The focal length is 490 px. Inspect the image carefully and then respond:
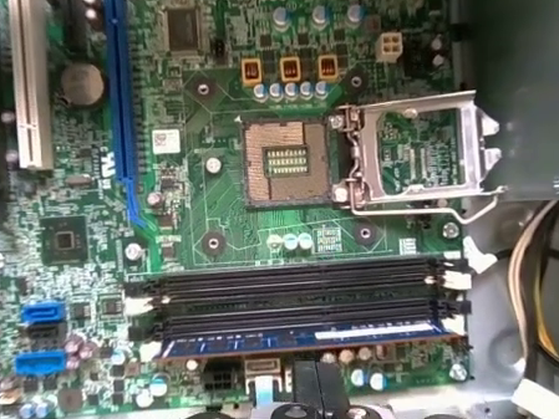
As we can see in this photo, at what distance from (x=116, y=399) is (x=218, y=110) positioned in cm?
15.2

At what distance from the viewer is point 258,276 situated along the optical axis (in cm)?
23.7

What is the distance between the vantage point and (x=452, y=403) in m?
0.254

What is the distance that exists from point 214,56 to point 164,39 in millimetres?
26

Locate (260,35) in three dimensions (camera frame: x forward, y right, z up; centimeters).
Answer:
(24.2, -0.9, 8.5)

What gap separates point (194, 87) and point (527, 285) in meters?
0.196

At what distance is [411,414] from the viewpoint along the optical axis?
253 millimetres

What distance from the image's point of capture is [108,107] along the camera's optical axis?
240 mm

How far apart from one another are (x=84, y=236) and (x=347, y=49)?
0.520 feet

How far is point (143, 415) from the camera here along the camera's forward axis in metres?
0.248

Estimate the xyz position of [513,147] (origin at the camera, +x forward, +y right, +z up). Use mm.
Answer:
(210, 100, 27)

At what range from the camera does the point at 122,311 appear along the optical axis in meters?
0.240

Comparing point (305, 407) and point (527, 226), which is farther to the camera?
point (527, 226)

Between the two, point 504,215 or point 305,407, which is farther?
point 504,215

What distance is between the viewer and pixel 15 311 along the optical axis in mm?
237

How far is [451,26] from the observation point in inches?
9.80

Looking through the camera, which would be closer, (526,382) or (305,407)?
(305,407)

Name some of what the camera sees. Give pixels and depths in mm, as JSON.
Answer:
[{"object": "green motherboard", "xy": [204, 208], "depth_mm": 242}, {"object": "ram", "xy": [303, 341], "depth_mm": 223}, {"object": "open processor socket", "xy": [284, 162], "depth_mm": 242}]
